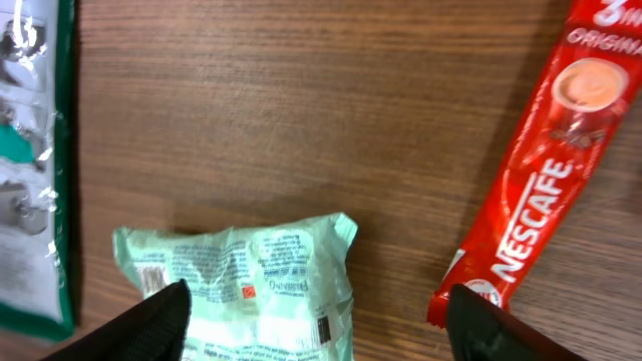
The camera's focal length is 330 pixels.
Say the robot moves its gripper 18 millimeters forward in the direction it's pointing. Would the fingertips end up short of where they'd be level with the pale green packet at (264,272)?
(1) No
(2) Yes
Answer: 2
which way does the large green packet at (36,20) need to move to get to the pale green packet at (264,272)? left or right?
(1) right
(2) left
Answer: 1
Compared to the large green packet at (36,20), is the pale green packet at (264,272) down or up on screen?
(1) up
(2) down
Answer: 2
